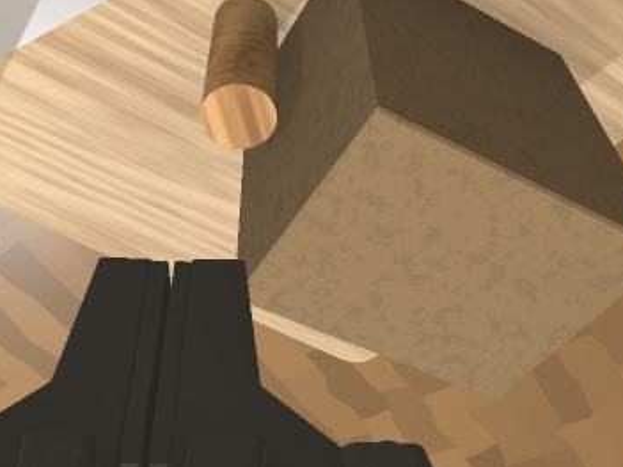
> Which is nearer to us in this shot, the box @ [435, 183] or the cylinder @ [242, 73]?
The box.
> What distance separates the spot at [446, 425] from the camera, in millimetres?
370 millimetres.
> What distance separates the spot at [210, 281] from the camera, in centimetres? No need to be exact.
9 centimetres.
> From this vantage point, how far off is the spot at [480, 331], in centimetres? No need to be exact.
19 centimetres.
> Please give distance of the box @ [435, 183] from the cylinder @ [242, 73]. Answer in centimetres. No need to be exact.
6 centimetres.
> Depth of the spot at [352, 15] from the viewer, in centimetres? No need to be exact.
18 centimetres.
